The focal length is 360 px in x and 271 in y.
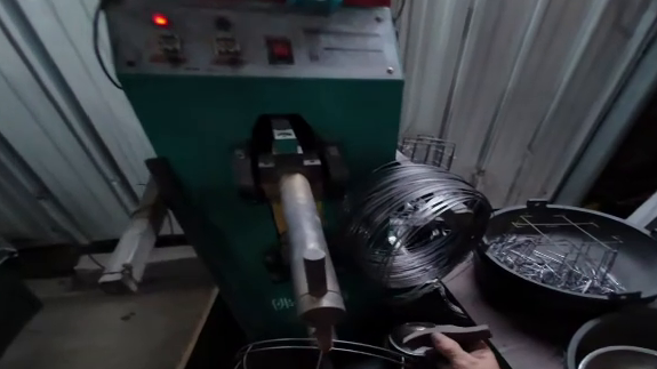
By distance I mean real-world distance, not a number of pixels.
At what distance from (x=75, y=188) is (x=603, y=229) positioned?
1499 mm

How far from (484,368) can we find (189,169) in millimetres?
529

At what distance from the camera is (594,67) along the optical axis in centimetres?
130.2

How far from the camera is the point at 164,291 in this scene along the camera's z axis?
4.669 ft

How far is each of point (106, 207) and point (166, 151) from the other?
924mm

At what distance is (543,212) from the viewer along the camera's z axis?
2.550 ft

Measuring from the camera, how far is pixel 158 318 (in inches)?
51.70

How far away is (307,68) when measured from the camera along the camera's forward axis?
0.56m

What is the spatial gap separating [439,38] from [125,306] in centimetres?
157.7

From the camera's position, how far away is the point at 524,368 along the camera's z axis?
491 millimetres

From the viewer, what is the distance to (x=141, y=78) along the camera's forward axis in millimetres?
530

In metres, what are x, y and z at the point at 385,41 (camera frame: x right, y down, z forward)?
(0.086, -0.250, 0.584)

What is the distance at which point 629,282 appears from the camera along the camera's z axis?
63.1cm

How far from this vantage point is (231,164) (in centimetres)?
59.2

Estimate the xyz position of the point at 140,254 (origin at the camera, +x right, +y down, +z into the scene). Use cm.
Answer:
(-22.8, 11.8, 47.8)

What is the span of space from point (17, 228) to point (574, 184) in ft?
7.06

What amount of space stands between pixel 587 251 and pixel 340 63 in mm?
736

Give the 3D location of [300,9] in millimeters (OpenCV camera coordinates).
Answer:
(-26, -290, 594)
